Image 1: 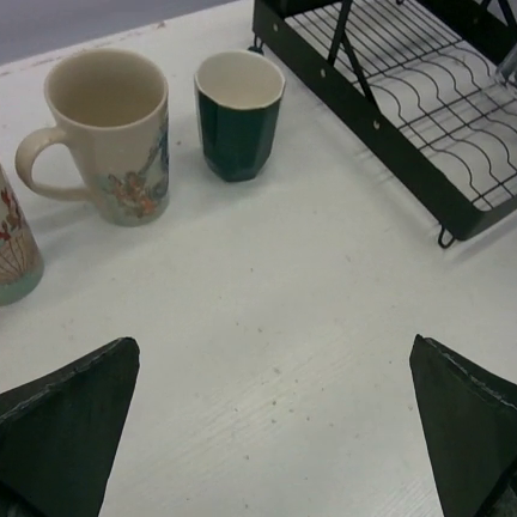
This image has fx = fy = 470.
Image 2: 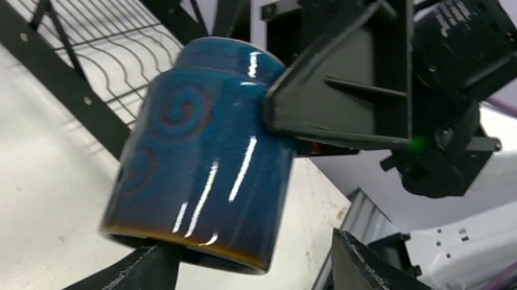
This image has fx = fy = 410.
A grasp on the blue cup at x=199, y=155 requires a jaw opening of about two inches.
